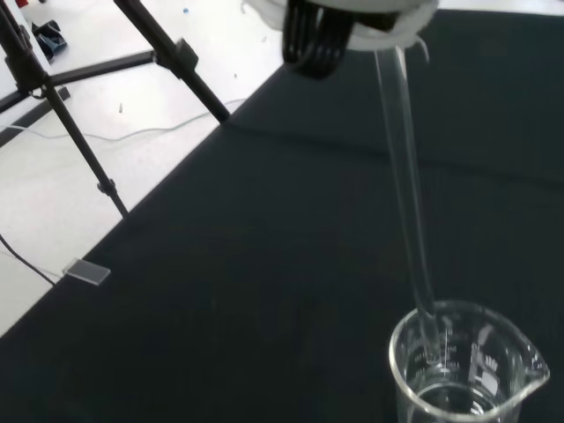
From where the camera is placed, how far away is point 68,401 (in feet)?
1.317

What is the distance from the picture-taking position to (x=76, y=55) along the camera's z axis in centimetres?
274.9

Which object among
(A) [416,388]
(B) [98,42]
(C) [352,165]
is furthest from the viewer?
(B) [98,42]

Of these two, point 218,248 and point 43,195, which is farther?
point 43,195

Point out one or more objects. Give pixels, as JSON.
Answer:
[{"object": "rod", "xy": [407, 204]}, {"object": "beaker", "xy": [463, 366]}]

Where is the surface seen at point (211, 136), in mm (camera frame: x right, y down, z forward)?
(-85, -89, 629)

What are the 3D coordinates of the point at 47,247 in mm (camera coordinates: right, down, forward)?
(-748, 110, 1712)

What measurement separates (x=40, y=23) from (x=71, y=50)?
1.766ft

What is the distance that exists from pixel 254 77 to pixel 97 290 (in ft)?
6.417

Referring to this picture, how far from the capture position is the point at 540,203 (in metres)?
0.462

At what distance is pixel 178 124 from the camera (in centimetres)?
210.2

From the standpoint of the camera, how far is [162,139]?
205.0 cm

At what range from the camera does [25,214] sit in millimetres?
1854

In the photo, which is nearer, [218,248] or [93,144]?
[218,248]

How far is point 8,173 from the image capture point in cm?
207.0

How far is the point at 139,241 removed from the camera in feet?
1.696

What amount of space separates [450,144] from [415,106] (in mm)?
81
